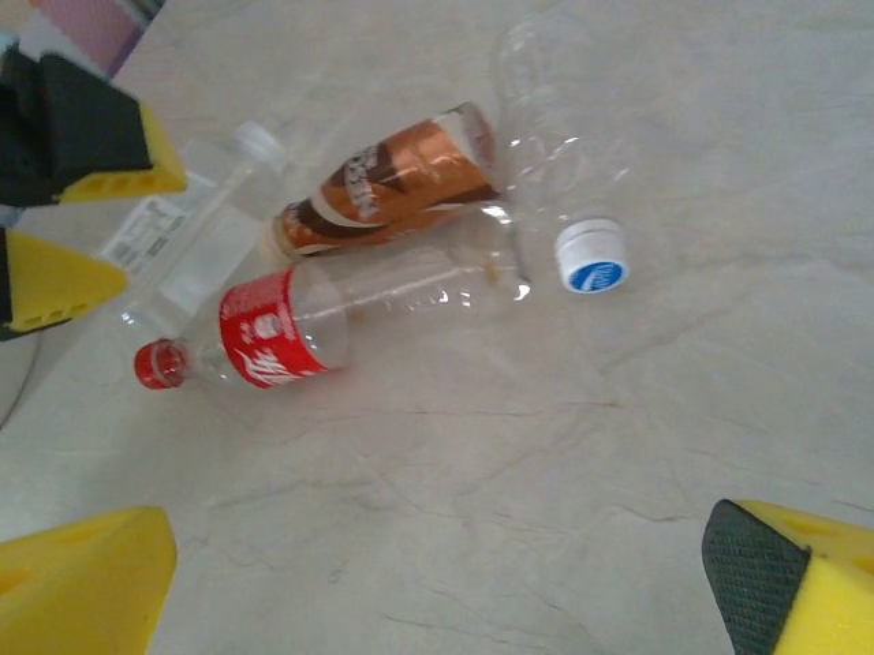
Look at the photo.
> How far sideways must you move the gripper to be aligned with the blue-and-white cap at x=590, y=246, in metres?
Right by 0.069 metres
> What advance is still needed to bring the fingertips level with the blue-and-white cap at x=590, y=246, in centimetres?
16.5 centimetres
